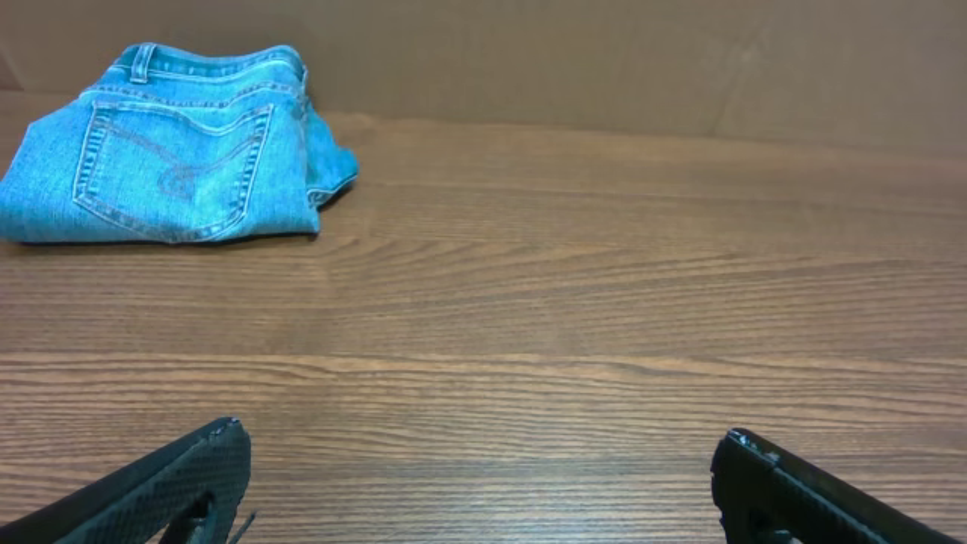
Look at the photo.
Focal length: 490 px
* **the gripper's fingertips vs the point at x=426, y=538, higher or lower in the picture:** Higher.
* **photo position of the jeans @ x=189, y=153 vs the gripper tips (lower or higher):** Higher.
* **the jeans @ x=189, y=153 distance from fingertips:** 0.394 metres.
